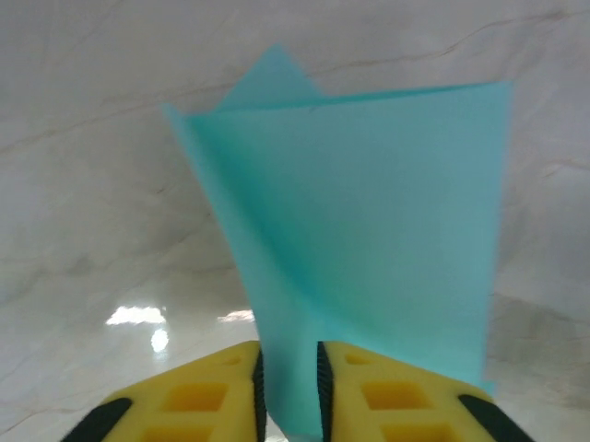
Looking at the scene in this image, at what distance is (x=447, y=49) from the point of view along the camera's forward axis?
0.106 meters

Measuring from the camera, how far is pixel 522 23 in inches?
4.25

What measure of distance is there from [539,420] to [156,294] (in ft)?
0.533

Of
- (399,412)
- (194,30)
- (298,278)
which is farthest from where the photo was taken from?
(298,278)

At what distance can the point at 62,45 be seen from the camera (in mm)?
89

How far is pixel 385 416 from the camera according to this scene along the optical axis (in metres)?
0.057

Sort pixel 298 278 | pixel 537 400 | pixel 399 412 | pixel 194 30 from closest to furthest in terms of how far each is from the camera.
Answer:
pixel 399 412 < pixel 194 30 < pixel 298 278 < pixel 537 400

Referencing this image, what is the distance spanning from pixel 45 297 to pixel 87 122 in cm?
5.2

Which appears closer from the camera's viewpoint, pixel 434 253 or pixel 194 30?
pixel 194 30

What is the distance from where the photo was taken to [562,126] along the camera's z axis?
0.390 ft

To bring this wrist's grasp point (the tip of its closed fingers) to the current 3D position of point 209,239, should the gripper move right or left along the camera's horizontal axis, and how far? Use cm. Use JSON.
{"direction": "left", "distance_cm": 2.5}

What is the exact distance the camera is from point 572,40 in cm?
11.2

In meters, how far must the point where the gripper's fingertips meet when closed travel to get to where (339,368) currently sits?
0.023

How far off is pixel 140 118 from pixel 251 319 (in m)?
0.068

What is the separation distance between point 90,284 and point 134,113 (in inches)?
2.00

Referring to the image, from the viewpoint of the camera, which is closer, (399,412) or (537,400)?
(399,412)

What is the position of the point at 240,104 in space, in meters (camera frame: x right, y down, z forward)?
(-0.014, -0.033, 0.100)

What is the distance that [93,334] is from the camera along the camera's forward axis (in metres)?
0.108

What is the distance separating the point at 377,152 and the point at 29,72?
9.5 cm

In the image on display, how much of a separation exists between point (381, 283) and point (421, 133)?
50mm

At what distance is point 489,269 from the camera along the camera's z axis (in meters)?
0.128

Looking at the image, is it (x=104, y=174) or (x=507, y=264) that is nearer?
(x=104, y=174)

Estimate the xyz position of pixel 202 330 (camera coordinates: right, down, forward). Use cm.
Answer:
(-2.8, 3.4, 11.4)

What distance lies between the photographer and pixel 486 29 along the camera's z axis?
107mm

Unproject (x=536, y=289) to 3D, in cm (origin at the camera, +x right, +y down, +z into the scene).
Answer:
(9.2, 2.5, 13.3)

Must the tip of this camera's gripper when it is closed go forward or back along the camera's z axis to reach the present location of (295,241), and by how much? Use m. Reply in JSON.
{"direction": "forward", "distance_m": 0.022}

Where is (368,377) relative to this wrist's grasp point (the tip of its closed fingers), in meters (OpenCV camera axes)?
(0.014, -0.005, -0.023)
